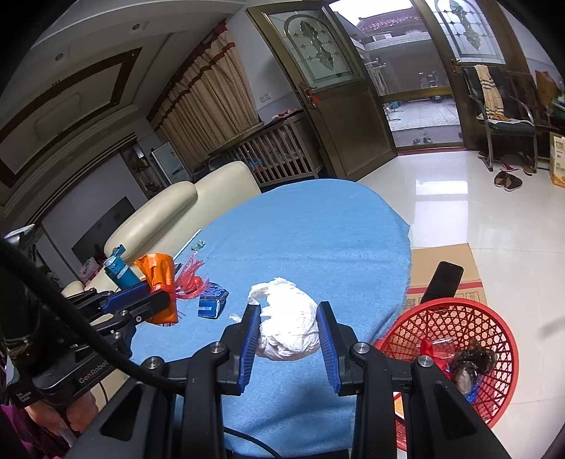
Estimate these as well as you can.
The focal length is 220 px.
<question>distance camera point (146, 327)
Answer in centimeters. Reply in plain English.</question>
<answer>The camera is separated from point (146, 327) by 50 cm.</answer>
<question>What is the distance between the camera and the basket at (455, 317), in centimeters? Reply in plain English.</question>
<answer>The depth of the basket at (455, 317) is 26 cm.</answer>
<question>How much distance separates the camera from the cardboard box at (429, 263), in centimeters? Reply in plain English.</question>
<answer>Along the camera's viewing axis, the cardboard box at (429, 263) is 47 cm out.</answer>
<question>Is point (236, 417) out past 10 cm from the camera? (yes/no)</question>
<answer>Yes.</answer>
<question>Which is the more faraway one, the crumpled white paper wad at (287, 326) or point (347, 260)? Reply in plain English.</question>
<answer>Out of the crumpled white paper wad at (287, 326) and point (347, 260), the one further from the camera is point (347, 260).</answer>
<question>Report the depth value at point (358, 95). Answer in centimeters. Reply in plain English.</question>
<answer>The distance between the lens and point (358, 95) is 166 cm.</answer>
